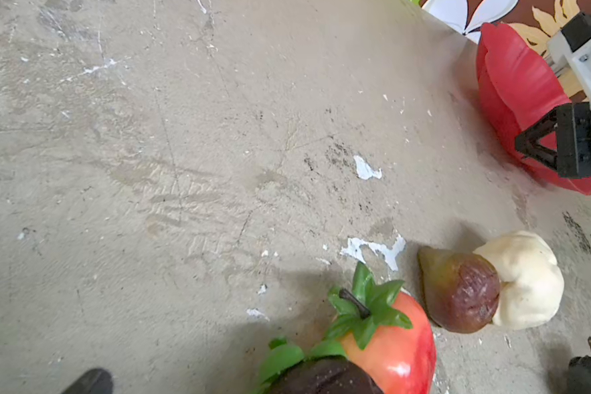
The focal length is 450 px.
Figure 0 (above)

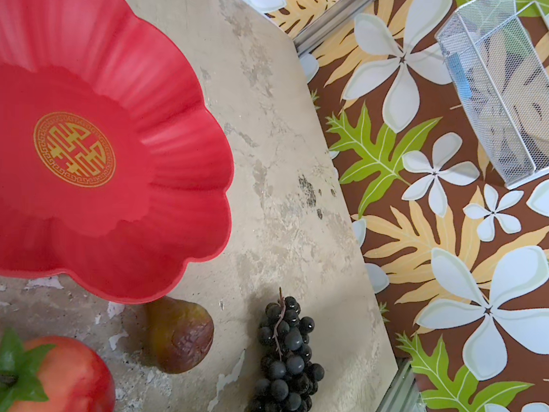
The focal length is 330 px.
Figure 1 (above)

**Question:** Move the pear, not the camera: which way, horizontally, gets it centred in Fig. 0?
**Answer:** Left

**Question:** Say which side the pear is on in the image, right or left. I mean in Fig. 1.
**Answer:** Left

